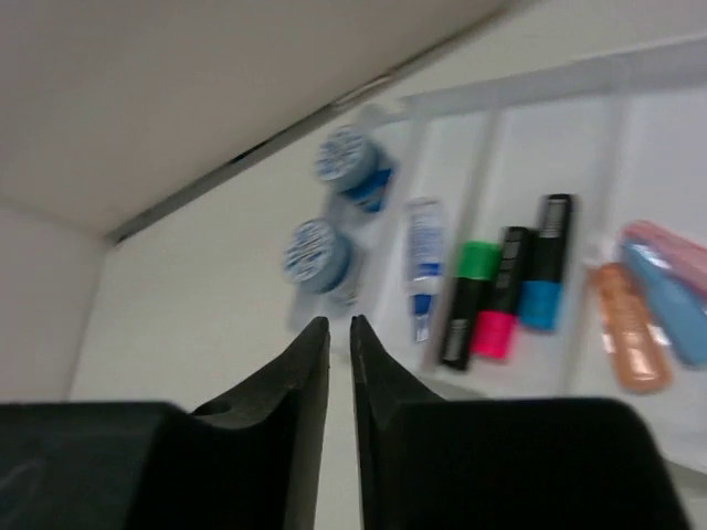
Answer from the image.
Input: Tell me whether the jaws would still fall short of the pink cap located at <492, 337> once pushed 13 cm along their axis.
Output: No
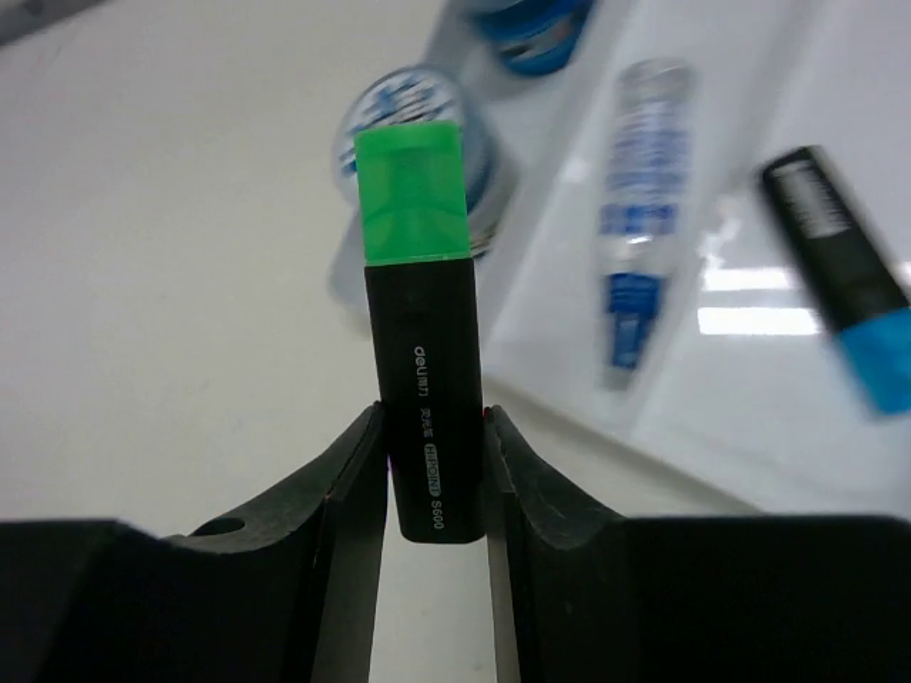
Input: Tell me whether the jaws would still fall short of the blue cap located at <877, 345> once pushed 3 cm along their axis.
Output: Yes
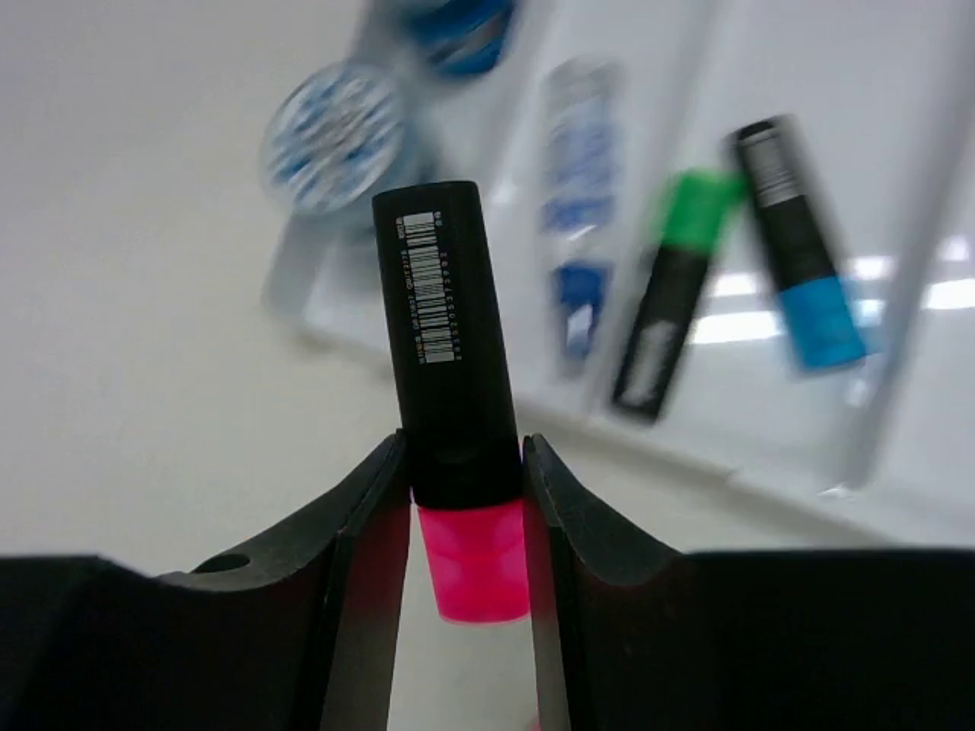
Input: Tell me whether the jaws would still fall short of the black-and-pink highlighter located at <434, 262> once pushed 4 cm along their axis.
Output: No
